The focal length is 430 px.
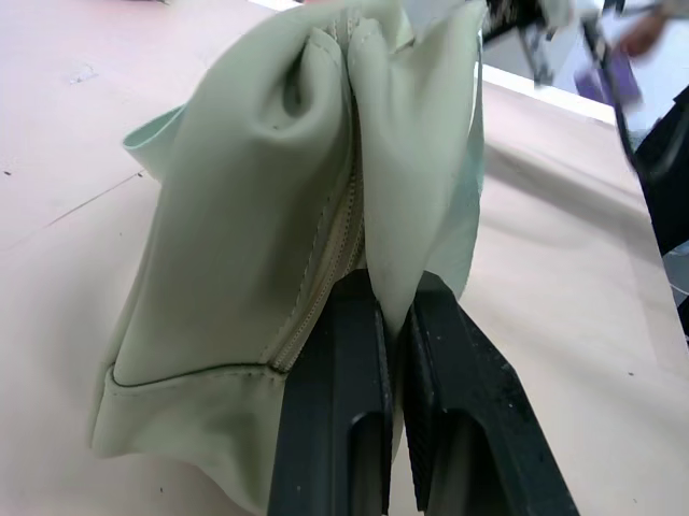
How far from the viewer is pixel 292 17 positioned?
9.4cm

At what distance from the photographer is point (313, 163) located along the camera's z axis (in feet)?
0.272

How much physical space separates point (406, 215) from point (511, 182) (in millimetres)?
355

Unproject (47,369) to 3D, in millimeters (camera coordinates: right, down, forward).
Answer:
(-125, 46, 173)

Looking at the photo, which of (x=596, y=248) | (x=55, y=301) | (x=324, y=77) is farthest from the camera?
(x=596, y=248)

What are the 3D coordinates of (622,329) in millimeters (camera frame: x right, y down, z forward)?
(180, 46, 273)

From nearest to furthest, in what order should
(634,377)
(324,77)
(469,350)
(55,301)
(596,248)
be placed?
1. (469,350)
2. (324,77)
3. (55,301)
4. (634,377)
5. (596,248)

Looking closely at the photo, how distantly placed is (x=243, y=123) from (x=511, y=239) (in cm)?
28.6

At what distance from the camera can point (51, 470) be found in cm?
14.6

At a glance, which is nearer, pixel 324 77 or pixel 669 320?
pixel 324 77

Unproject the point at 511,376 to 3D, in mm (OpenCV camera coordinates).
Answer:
(25, 18, 64)

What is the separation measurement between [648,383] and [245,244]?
0.263m

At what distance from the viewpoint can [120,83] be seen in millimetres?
361

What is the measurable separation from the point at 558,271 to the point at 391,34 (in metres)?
0.263

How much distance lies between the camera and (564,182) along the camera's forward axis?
0.419 m

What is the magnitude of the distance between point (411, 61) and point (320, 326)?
0.198ft

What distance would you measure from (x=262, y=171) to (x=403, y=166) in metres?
0.026

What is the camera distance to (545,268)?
306 millimetres

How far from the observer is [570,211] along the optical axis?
1.236 ft

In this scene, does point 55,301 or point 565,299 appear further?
point 565,299

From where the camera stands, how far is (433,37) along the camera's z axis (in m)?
0.093

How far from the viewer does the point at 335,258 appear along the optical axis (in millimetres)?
94

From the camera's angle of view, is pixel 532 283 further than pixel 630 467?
Yes
